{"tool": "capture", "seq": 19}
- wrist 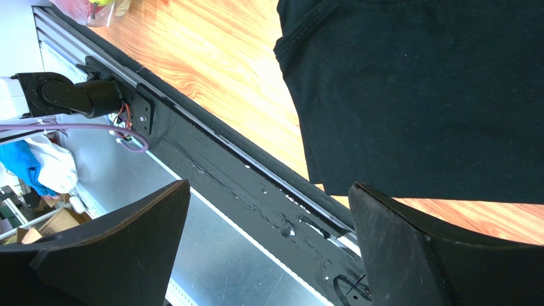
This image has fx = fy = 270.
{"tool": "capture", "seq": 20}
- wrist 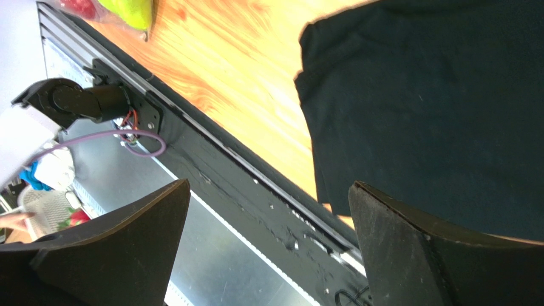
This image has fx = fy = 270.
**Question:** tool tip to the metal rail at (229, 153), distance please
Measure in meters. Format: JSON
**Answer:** {"answer_m": 0.285}

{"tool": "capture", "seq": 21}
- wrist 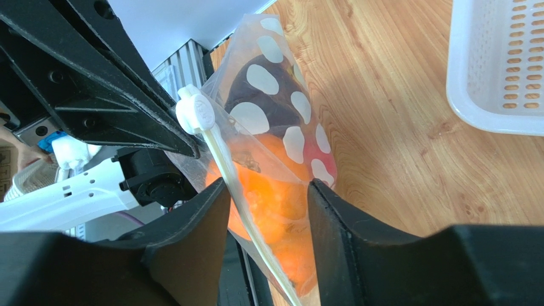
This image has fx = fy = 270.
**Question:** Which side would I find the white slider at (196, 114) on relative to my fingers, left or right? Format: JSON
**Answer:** {"answer": "left"}

